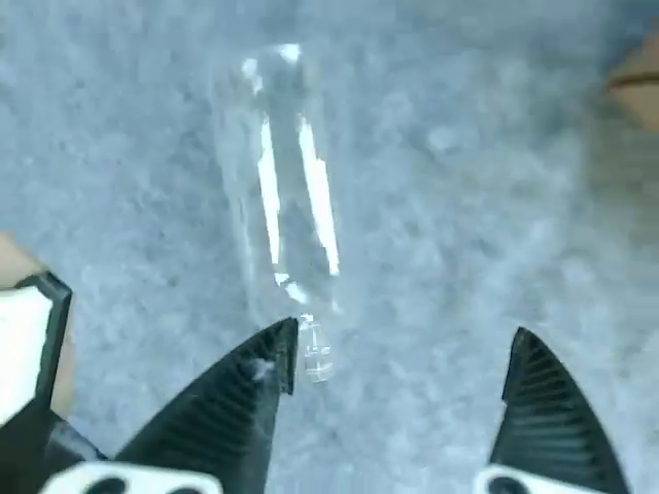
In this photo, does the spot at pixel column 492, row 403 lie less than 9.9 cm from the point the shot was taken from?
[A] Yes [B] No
[B] No
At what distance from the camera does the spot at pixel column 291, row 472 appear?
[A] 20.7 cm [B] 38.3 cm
[A] 20.7 cm
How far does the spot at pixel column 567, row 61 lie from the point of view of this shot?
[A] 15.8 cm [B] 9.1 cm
[A] 15.8 cm
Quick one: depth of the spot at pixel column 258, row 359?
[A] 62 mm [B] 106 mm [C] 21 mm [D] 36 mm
[B] 106 mm
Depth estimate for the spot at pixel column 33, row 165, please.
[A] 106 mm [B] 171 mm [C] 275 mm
[B] 171 mm
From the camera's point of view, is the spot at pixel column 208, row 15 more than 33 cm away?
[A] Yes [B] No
[B] No
